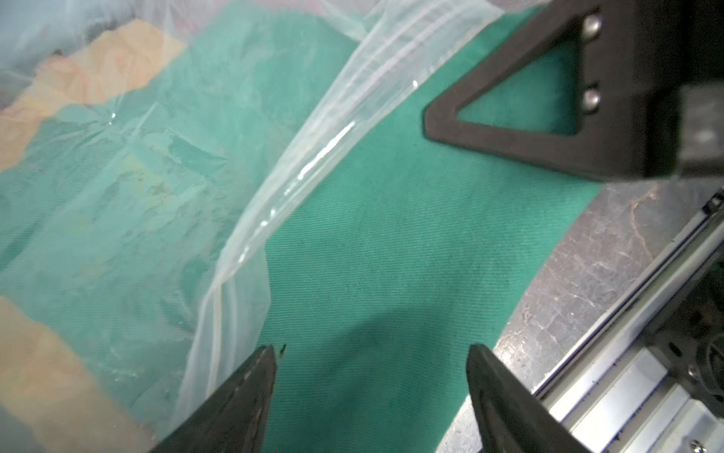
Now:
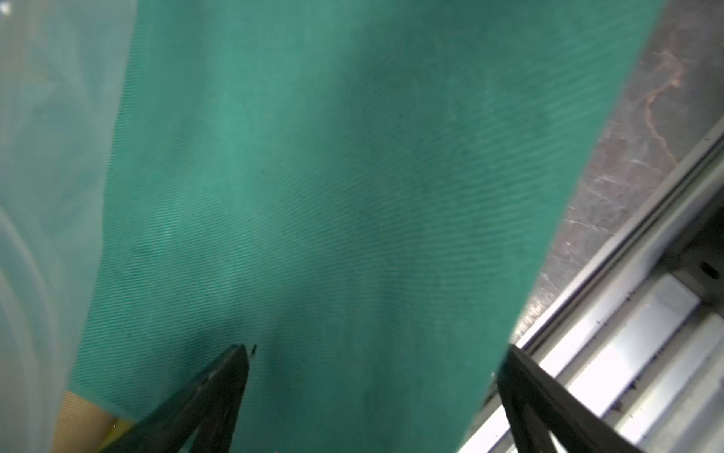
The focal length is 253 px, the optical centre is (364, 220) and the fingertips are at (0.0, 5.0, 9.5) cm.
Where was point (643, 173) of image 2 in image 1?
[628, 264]
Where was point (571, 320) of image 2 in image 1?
[572, 378]
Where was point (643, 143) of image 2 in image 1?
[629, 239]
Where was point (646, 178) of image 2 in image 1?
[630, 268]
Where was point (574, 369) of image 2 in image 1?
[574, 418]
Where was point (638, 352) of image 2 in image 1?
[621, 409]
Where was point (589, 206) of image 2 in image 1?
[588, 285]
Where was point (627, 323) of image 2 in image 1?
[614, 385]
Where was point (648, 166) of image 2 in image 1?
[632, 259]
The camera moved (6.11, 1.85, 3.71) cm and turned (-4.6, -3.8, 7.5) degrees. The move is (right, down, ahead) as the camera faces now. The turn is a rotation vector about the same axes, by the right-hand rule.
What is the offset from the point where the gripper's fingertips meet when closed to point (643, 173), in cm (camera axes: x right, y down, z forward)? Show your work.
In image 1: (628, 264)
Lens distortion: small, but non-square pixels can throw off triangulation
Depth ≈ 18.5 cm
Right of the camera ≈ 20.4 cm
Down from the camera ≈ -3.2 cm
From the fingertips = (right, down, depth) - fingertips = (20.4, -3.2, 18.5) - (0.0, 5.0, 9.5) = (20.4, -8.2, 9.0) cm
Between the fingers? no
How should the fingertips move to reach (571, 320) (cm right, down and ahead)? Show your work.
In image 1: (572, 378)
Lens distortion: small
With the camera's turn undone = (572, 378) rotated by (4.6, 3.8, -7.5) degrees = (610, 330)
Parallax in x = 610 - 571 = 39 px
Pixels from centre = 610 - 364 = 246 px
Depth = (focal length × move right - pixels from centre × move ahead) / parallax = (253 × 6.11 - 246 × 3.71) / 39 = (1545.83 - 912.66) / 39 = 633.17 / 39 = 16.2 cm
Right of the camera ≈ 13.2 cm
Down from the camera ≈ 6.1 cm
From the fingertips = (right, down, depth) - fingertips = (13.2, 6.1, 16.2) - (0.0, 5.0, 9.5) = (13.2, 1.1, 6.7) cm
Between the fingers? no
